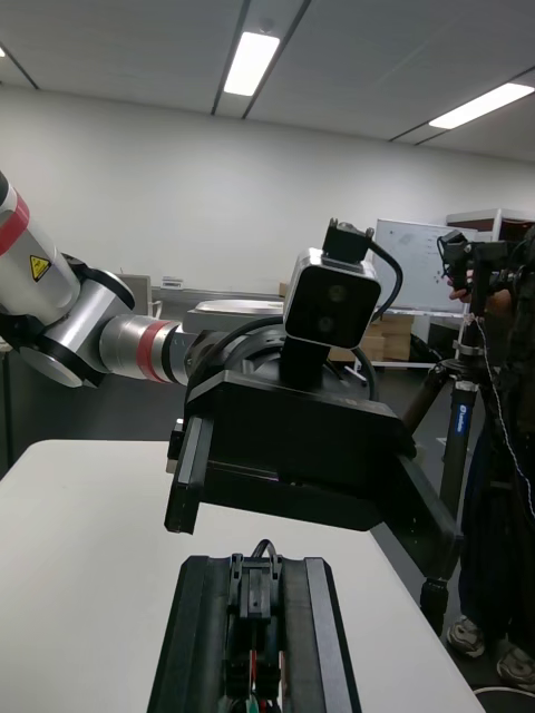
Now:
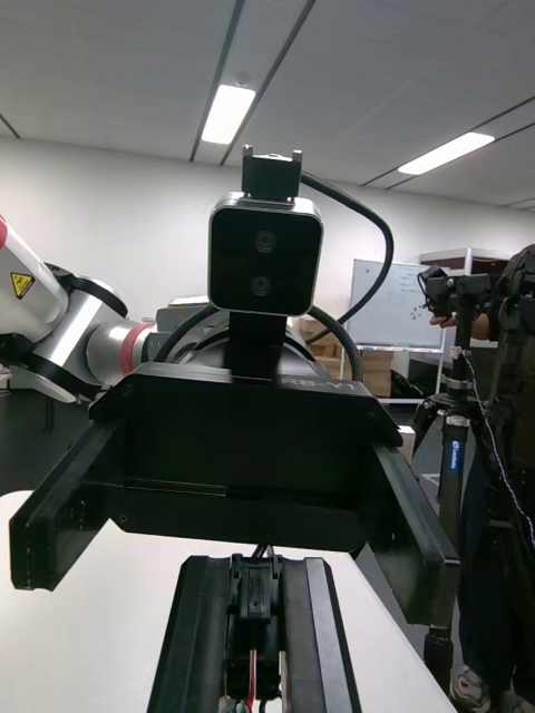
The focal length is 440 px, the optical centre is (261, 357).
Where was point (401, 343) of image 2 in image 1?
[423, 307]
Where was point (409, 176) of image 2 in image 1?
[440, 131]
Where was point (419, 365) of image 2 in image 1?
[439, 330]
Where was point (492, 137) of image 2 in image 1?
[530, 88]
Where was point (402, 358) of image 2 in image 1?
[423, 322]
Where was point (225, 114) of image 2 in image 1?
[248, 63]
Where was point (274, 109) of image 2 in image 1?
[300, 58]
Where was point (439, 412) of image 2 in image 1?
[451, 377]
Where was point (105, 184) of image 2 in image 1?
[125, 138]
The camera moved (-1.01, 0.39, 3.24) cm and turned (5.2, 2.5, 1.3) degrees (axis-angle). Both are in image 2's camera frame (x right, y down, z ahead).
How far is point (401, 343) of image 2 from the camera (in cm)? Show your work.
Same point in image 1: (423, 307)
Lens distortion: small
Without the rotation = (423, 307) rotated by (-5.2, -2.5, -1.3) degrees = (400, 344)
Disparity in x = 400 - 401 = -1 px, too small to triangulate
Depth by eye ≈ 468.5 cm
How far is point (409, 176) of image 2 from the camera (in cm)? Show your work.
Same point in image 1: (440, 131)
Lens distortion: small
Without the rotation = (440, 131) rotated by (-5.2, -2.5, -1.3) degrees = (407, 179)
Disparity in y = 179 - 176 = 3 px, too small to triangulate
Depth by eye ≈ 499.5 cm
